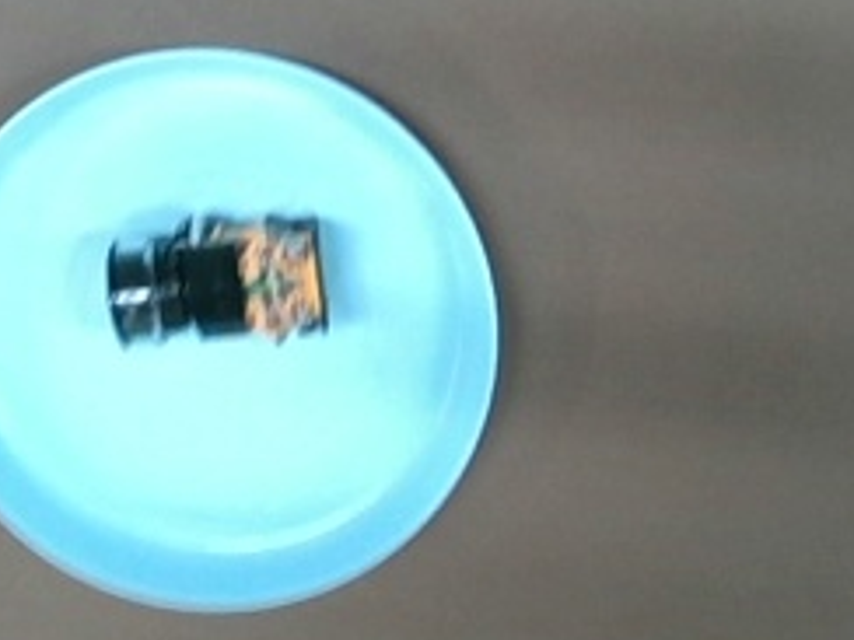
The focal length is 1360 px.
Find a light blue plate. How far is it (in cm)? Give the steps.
Location: (243, 473)
Edge pixels: (208, 50), (208, 610)
Size in the image = 610 - 50 = 560 px
Real size ~ 18.8 cm
Depth = focal length * real size / size in the image = 1360 * 18.8 / 560 = 45.7 cm
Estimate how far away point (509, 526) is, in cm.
46.6
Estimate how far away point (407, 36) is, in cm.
43.2
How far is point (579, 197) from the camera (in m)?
0.44
